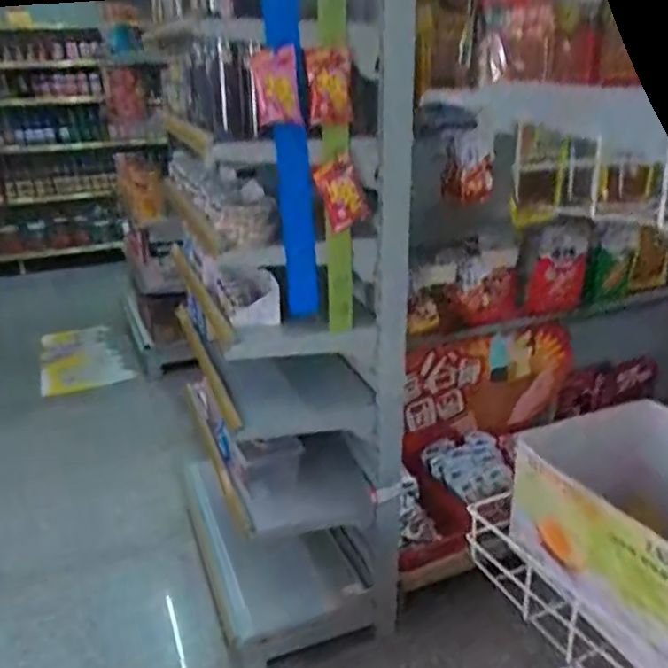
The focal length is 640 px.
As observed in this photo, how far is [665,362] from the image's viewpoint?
2.330 m

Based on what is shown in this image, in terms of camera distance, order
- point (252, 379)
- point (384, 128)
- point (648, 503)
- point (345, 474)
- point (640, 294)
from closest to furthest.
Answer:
point (648, 503)
point (384, 128)
point (252, 379)
point (345, 474)
point (640, 294)

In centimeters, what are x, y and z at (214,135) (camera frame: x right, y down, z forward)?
(-22.2, -36.9, 119.5)

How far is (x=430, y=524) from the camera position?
6.325 feet

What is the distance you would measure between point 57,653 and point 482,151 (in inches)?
72.78

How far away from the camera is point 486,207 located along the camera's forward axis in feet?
5.005

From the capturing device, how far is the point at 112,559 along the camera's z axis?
2187mm

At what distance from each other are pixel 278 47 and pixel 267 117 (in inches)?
5.86

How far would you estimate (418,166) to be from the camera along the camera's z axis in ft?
4.287

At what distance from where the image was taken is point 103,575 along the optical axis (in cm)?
214.3

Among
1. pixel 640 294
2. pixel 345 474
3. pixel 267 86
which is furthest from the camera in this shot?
pixel 640 294

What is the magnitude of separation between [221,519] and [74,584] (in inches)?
23.83

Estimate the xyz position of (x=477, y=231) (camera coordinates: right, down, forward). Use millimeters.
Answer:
(346, -246, 1541)

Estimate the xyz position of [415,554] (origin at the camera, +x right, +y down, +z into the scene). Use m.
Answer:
(0.226, 0.614, 1.790)

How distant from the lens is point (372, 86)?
1157mm

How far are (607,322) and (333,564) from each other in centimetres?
119.7

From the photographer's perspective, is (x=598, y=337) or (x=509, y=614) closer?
(x=509, y=614)

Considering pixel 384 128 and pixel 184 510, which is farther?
pixel 184 510

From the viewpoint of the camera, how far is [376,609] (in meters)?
1.663

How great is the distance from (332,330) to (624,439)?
2.870 feet

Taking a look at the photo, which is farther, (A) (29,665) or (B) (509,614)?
(A) (29,665)

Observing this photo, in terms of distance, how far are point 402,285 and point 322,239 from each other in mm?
279

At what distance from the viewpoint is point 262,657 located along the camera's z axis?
164.9 centimetres
